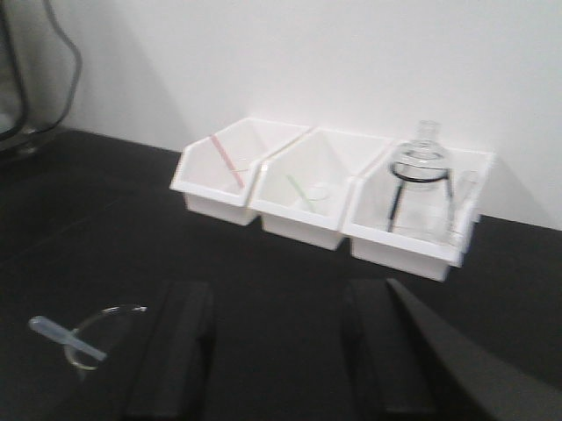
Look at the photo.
**Given the spot at pixel (433, 102) and the spot at pixel (45, 342), return the one closer to the camera.**
The spot at pixel (45, 342)

**Would you say the spot at pixel (395, 90) or the spot at pixel (148, 160) is farther from the camera?**
The spot at pixel (148, 160)

**distance the spot at pixel (148, 160) and the spot at pixel (433, 102)
Use m.**
0.649 metres

**What depth does the camera see the spot at pixel (124, 203) at? Use m.**
0.841 metres

**what depth is the spot at pixel (51, 44) at
Use m.**
1.155 metres

**Estimate the real-world distance between the spot at pixel (51, 44) and the spot at pixel (45, 342). Use m.**
0.913 metres

